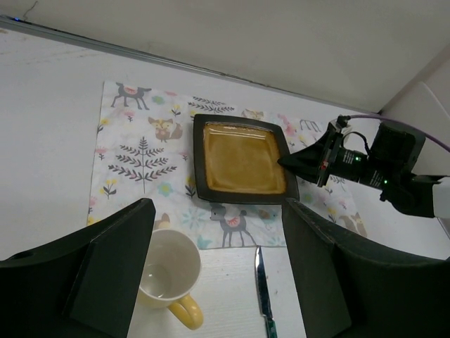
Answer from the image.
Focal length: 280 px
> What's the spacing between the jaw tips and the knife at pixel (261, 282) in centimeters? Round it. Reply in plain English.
Distance is 34 cm.
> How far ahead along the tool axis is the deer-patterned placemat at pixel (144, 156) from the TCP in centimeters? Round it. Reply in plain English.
25 cm or so.
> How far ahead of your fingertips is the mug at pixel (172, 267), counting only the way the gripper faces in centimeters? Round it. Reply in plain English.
5 cm ahead.
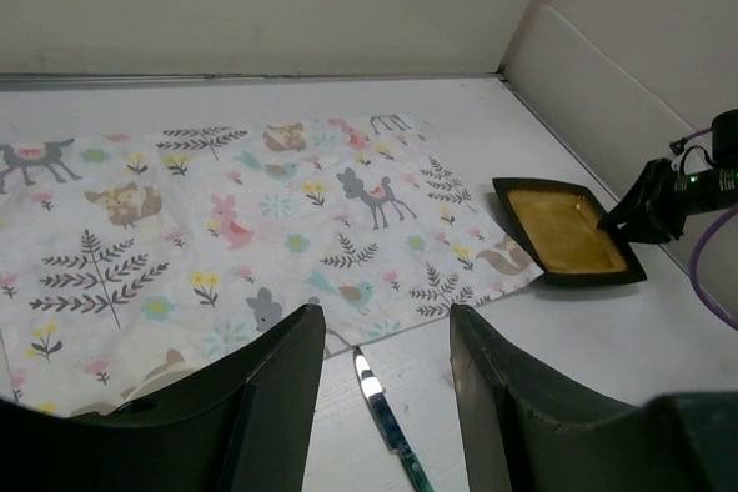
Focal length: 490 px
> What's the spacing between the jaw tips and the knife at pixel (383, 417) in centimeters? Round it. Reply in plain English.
Distance is 33 cm.
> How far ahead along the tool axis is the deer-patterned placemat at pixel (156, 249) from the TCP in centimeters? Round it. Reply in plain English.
23 cm or so.
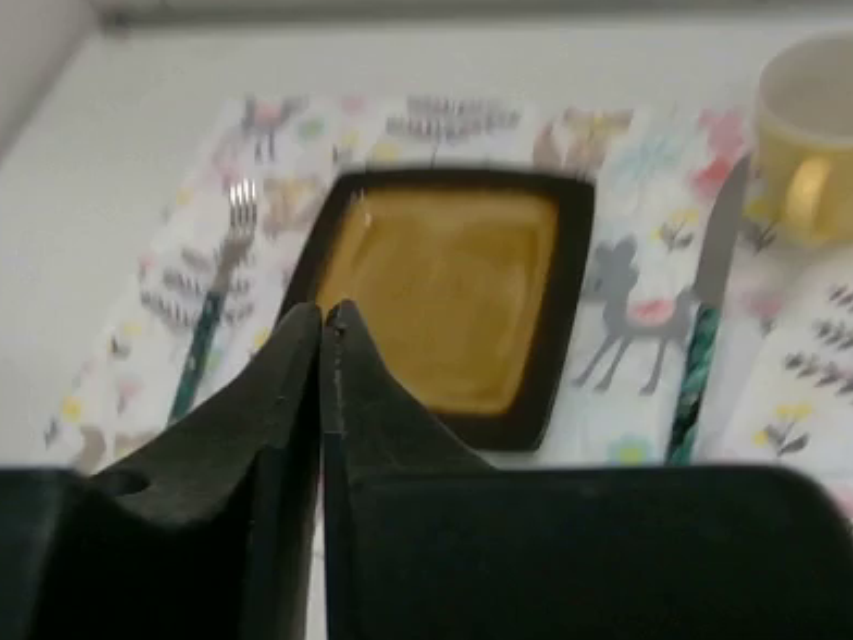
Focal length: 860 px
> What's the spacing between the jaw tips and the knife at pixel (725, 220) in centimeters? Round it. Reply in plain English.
Distance is 44 cm.
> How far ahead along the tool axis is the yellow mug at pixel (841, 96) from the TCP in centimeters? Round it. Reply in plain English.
25 cm or so.
